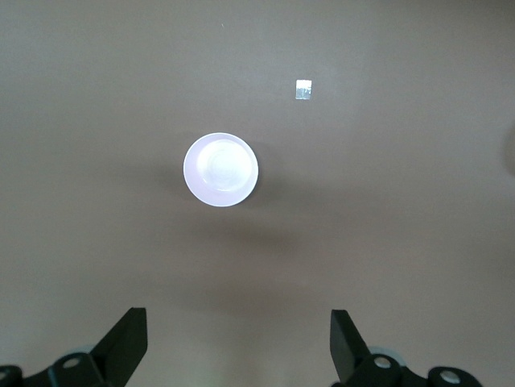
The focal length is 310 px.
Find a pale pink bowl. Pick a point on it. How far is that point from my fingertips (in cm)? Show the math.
Where the fingertips would meet: pixel (240, 315), depth ≈ 16.4 cm
Pale pink bowl: pixel (220, 170), depth ≈ 54.0 cm
Ahead = object depth − fingertip depth = 54.0 − 16.4 = 37.6 cm
Right of the fingertips ≈ -5.7 cm
Down from the fingertips ≈ -10.8 cm
Total distance = √(ahead² + right² + down²) = √(37.6² + (-5.7)² + (-10.8)²) = 39.5 cm
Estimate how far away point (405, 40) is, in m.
0.484
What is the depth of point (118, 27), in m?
0.485
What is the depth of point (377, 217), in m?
0.556
